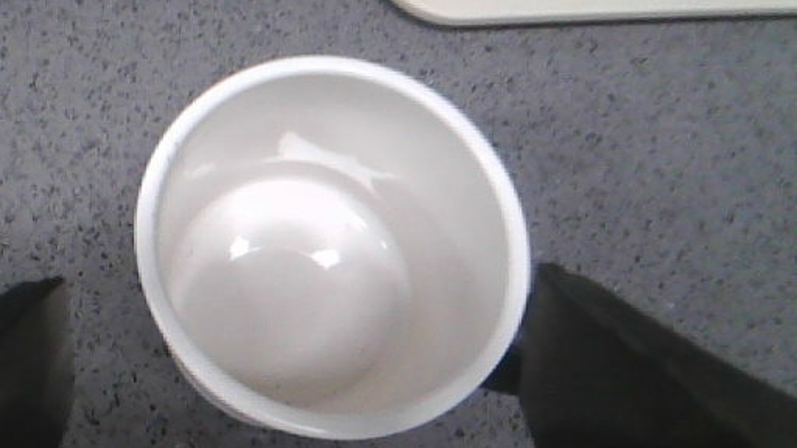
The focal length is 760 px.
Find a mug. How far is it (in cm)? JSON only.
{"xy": [335, 252], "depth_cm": 26.7}
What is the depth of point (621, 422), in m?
0.085
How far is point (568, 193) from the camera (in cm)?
28.8
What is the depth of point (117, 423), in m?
0.236
